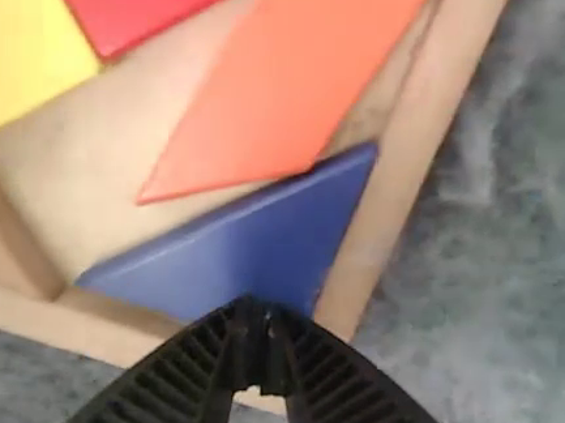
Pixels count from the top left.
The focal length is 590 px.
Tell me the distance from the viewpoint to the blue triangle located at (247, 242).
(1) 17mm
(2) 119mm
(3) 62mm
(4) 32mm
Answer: 2
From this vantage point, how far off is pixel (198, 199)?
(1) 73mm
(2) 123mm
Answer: 2
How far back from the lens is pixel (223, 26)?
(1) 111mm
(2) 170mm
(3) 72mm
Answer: 1
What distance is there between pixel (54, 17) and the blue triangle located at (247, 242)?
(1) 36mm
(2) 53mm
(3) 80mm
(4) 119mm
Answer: 2
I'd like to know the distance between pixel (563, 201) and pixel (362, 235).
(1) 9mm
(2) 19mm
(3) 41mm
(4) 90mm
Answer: 3
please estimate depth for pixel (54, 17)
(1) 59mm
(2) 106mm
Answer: 2
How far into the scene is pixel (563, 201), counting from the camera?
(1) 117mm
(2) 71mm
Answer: 1
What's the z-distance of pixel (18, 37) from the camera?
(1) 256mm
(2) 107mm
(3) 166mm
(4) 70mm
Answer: 2
